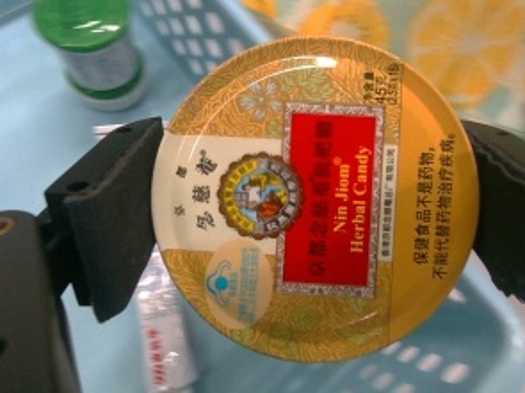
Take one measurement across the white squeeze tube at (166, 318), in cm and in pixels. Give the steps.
Physical span ≈ 1.8 cm
Endpoints: (140, 322), (184, 317)
Span in the image = √((184 - 140)² + (322 - 317)²) = 44 px
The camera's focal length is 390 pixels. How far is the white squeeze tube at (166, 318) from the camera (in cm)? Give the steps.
Depth = focal length · physical span / span in the image = 390 · 1.8 / 44 = 16.0 cm
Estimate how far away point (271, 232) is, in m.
0.07
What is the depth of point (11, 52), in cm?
21.0
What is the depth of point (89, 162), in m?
0.07
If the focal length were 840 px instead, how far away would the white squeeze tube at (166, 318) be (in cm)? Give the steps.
Depth = focal length · physical span / span in the image = 840 · 1.8 / 44 = 34.4 cm
